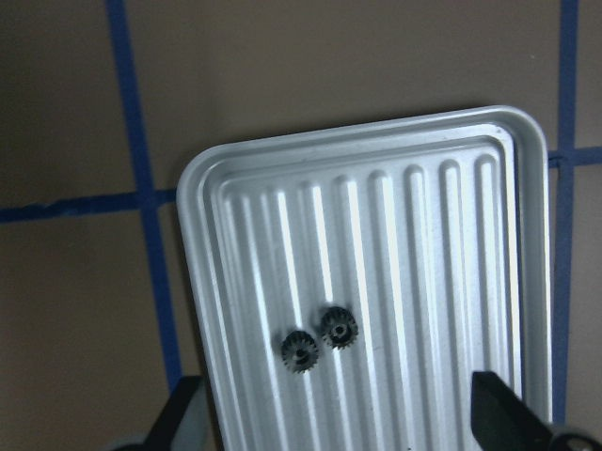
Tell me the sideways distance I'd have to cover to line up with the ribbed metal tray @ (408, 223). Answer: 0.049 metres to the right
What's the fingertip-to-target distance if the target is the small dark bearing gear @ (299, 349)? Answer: About 0.103 metres
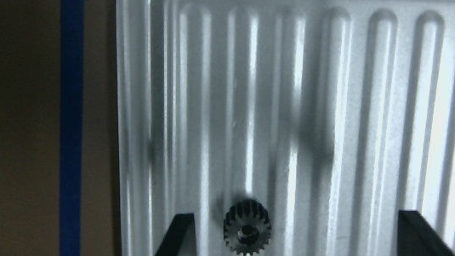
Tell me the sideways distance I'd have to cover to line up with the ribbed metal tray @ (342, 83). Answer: 0.023 metres to the right
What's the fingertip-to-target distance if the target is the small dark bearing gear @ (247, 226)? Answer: About 0.029 metres
